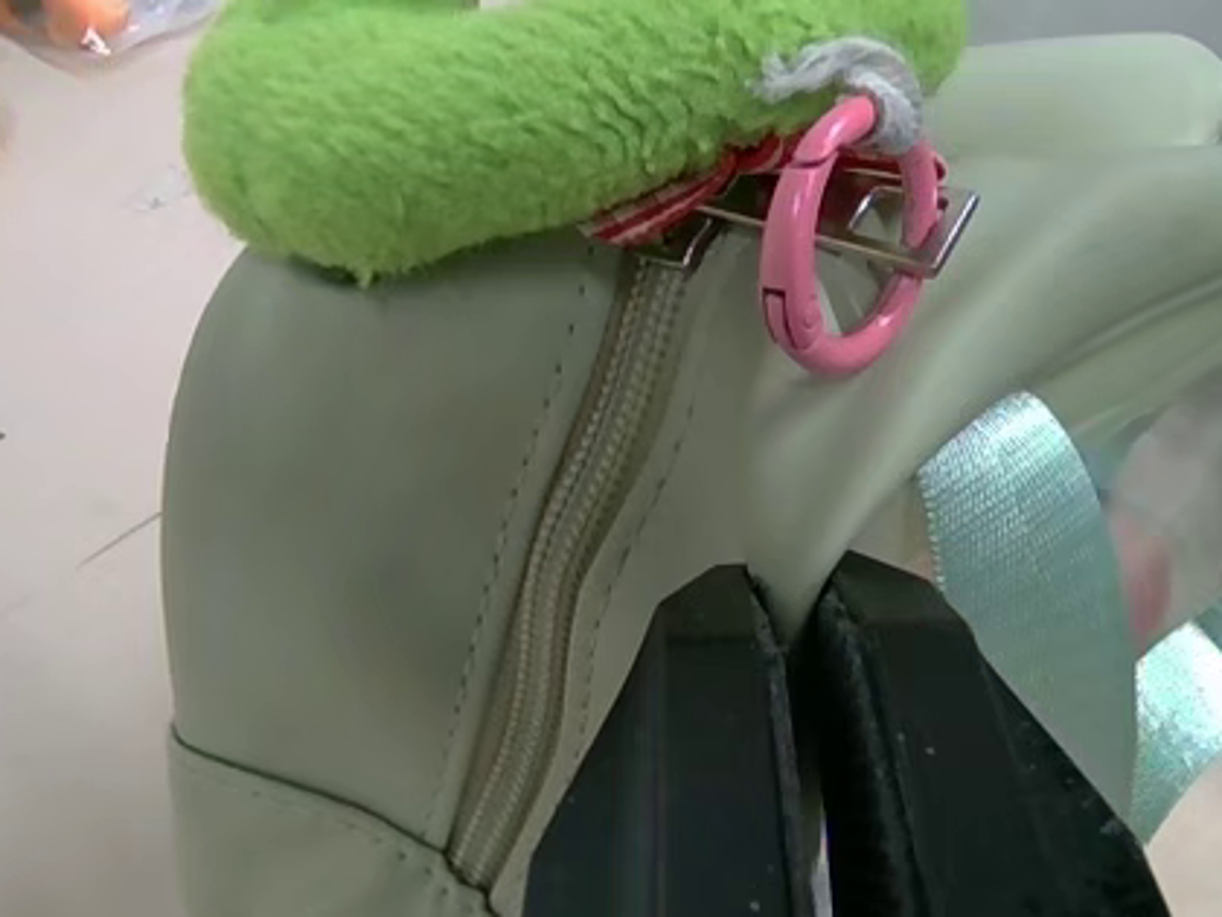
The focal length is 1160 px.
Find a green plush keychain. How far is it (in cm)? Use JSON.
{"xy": [542, 82], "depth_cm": 10.0}
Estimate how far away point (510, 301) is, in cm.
11.3
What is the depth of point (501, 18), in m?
0.103
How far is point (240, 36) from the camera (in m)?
0.111
